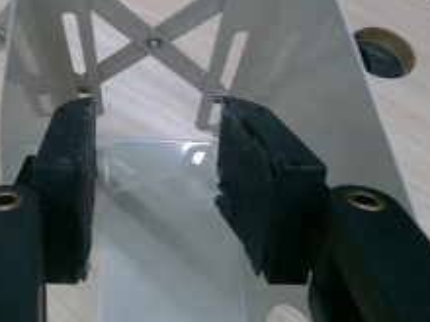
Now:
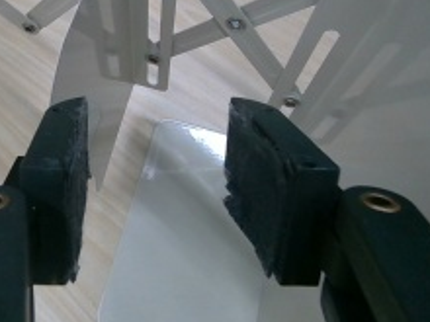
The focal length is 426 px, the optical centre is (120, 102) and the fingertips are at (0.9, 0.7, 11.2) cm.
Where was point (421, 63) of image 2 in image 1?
[319, 41]
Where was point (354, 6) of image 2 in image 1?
[254, 8]
